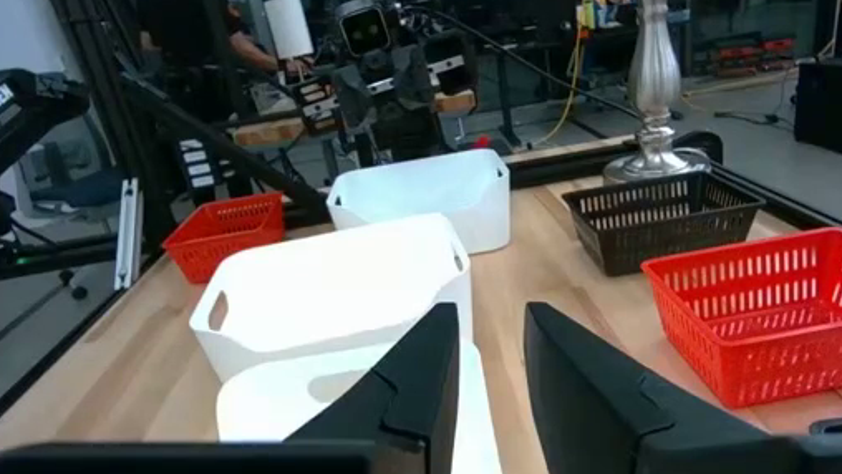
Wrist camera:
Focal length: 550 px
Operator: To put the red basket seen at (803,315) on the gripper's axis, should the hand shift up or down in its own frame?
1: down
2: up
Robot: 1
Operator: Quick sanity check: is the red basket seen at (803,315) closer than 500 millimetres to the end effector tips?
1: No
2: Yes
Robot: 2
